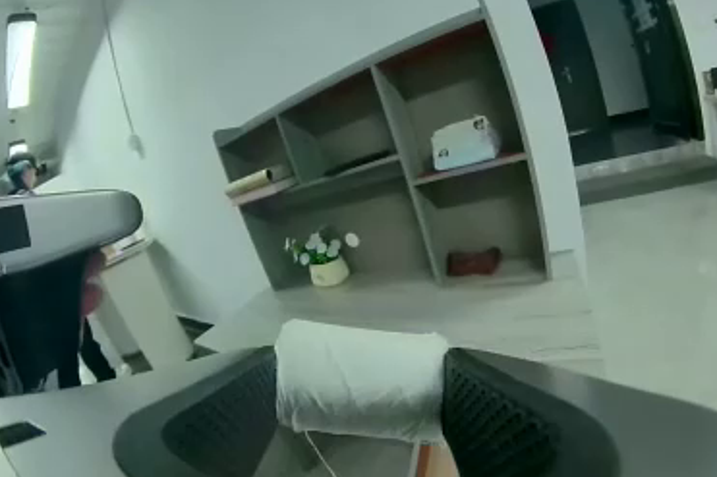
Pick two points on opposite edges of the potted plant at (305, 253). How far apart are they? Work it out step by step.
Physical span ≈ 18.5 cm
Edge pixels: (285, 250), (344, 260)
Apparent span = √((344 - 285)² + (260 - 250)²) = 60 px
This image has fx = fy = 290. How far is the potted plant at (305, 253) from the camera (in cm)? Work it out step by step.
Depth = focal length · physical span / apparent span = 290 · 18.5 / 60 = 89.4 cm
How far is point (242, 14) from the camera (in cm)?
82.0
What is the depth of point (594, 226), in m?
1.972
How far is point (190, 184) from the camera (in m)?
1.216
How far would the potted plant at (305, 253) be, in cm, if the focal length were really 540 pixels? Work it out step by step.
Depth = focal length · physical span / apparent span = 540 · 18.5 / 60 = 166.5 cm
